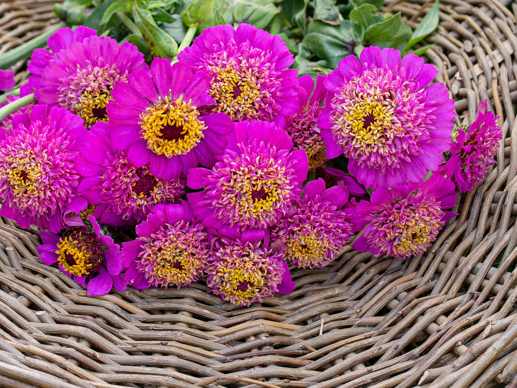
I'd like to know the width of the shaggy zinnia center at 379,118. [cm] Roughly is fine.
Approximately 5 centimetres.
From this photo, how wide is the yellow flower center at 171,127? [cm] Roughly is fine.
Approximately 3 centimetres.
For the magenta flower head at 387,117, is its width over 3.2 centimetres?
Yes.
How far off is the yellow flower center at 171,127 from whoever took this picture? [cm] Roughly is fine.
Approximately 45 centimetres.
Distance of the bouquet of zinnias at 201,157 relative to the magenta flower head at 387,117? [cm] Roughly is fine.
Approximately 10 centimetres.
